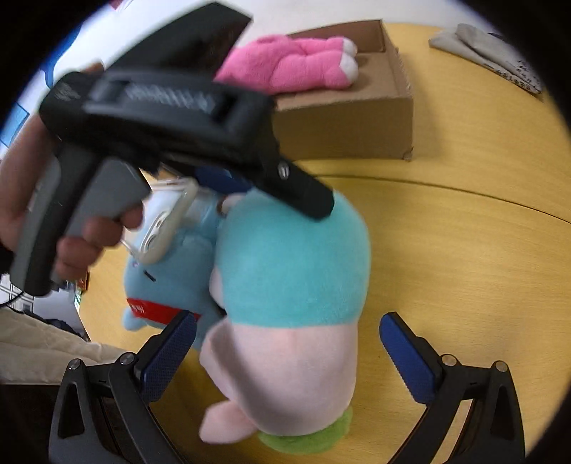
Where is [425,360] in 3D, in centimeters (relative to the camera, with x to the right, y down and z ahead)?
(5.3, 4.3, 6.3)

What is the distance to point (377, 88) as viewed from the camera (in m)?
0.251

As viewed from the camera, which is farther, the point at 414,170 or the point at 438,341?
the point at 414,170

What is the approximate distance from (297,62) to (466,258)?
35.5 centimetres

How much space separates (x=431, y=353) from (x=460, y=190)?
7.37 inches

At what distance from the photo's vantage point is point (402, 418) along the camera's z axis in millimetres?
118

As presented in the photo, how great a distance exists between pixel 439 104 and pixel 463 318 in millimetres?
286

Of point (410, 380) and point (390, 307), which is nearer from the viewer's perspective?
point (410, 380)

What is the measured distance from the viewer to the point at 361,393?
0.142m

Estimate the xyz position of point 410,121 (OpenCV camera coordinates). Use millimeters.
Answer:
(120, -122, 162)

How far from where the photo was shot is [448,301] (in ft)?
0.465

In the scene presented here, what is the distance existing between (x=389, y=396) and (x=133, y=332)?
0.350 meters

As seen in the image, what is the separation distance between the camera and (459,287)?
0.461 feet

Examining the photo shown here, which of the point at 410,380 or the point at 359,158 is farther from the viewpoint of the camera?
the point at 359,158

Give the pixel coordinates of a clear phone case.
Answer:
(164, 221)

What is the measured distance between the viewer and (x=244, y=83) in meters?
0.307

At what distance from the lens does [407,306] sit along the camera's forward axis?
6.11 inches

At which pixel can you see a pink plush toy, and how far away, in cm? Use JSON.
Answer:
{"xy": [285, 66], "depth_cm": 26.9}

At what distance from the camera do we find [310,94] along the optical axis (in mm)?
297
